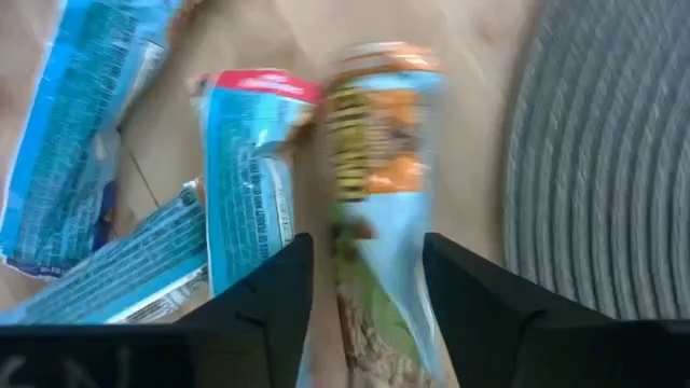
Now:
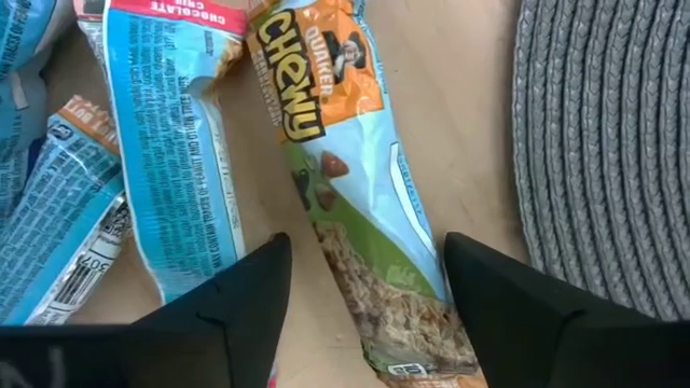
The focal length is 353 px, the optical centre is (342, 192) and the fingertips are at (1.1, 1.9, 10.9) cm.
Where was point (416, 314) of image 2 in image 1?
[402, 373]
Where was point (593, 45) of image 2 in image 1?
[586, 136]
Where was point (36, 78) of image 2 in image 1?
[114, 133]
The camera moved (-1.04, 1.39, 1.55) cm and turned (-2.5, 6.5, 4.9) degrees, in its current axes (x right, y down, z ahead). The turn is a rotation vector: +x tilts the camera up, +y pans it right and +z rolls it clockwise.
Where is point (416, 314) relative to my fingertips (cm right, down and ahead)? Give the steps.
In image 1: (402, 373)
Lens distortion: small
With the camera's turn undone = (402, 373) rotated by (2.5, -6.5, -4.9) degrees = (375, 348)
Parallax in x = 375 - 416 = -41 px
Pixels from centre = 375 - 342 = 33 px
Depth = (focal length * move right - pixels from centre * move ahead) / parallax = (353 * (-1.04) - 33 * 1.55) / (-41) = (-367.12 - 51.15) / (-41) = -418.27 / (-41) = 10.2 cm
Right of the camera = (x - centre x) * depth / focal length = (416 - 342) * 10.2 / 353 = 2.1 cm
Down from the camera = (y - centre y) * depth / focal length = (314 - 192) * 10.2 / 353 = 3.5 cm
From the fingertips = (right, down, depth) - fingertips = (2.1, 3.5, 10.2) - (1.1, 1.9, 10.9) = (1.0, 1.6, -0.7) cm
Is that point where the fingertips would close? maybe
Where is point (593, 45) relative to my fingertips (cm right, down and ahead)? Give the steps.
In image 1: (586, 136)
Lens distortion: small
With the camera's turn undone = (586, 136) rotated by (2.5, -6.5, -4.9) degrees = (527, 107)
Parallax in x = 527 - 593 = -66 px
Pixels from centre = 527 - 342 = 185 px
Depth = (focal length * move right - pixels from centre * move ahead) / parallax = (353 * (-1.04) - 185 * 1.55) / (-66) = (-367.12 - 286.75) / (-66) = -653.87 / (-66) = 9.9 cm
Right of the camera: about 7.2 cm
Down from the camera: about -4.2 cm
From the fingertips = (right, down, depth) - fingertips = (7.2, -4.2, 9.9) - (1.1, 1.9, 10.9) = (6.1, -6.1, -1.0) cm
Is that point where the fingertips would close? no
